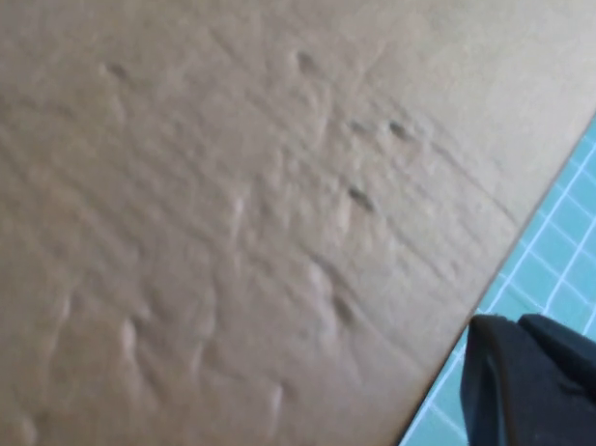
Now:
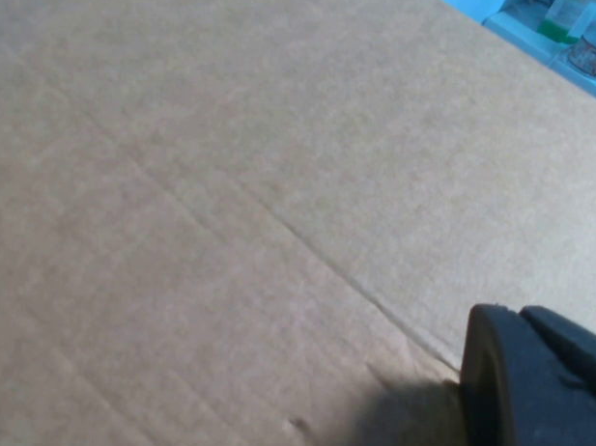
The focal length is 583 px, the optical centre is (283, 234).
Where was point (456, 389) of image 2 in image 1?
on the gripper
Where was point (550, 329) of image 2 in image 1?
on the gripper
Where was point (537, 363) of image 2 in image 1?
on the gripper
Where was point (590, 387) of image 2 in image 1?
on the gripper
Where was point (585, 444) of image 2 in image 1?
on the gripper
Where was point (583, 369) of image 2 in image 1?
on the gripper
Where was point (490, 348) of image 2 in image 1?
on the gripper
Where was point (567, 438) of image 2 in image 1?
on the gripper
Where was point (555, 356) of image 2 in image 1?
on the gripper
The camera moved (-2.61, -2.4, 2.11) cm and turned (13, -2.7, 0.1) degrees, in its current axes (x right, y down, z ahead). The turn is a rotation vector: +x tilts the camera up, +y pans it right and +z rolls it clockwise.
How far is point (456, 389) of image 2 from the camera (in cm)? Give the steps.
Match in image 1: it moves with the camera, so can't triangulate
Depth ≈ 12.3 cm
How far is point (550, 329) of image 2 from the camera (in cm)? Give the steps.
Match in image 1: it moves with the camera, so can't triangulate
Depth ≈ 10.1 cm
